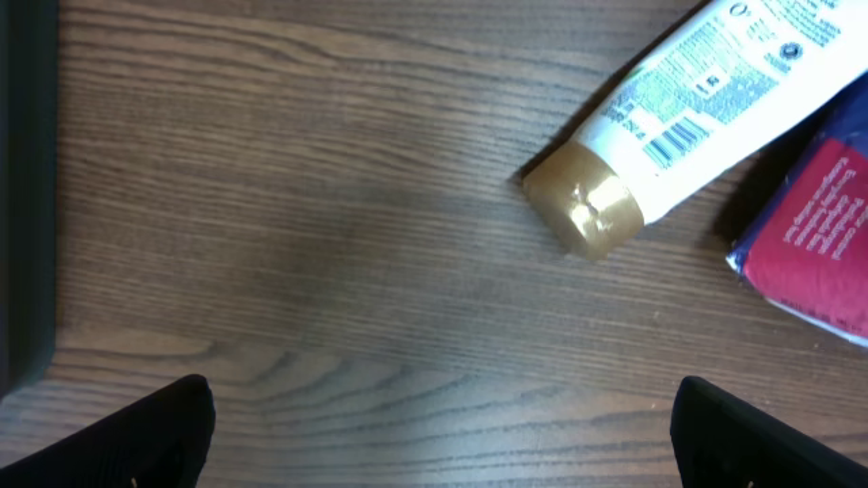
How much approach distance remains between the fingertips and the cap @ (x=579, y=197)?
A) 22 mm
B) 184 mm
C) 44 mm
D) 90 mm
D
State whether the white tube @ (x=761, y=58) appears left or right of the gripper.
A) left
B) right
B
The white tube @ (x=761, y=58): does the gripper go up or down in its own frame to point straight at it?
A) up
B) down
A
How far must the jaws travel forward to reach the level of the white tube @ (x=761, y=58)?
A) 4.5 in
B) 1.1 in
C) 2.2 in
A
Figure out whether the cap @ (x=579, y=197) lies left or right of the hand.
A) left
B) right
B
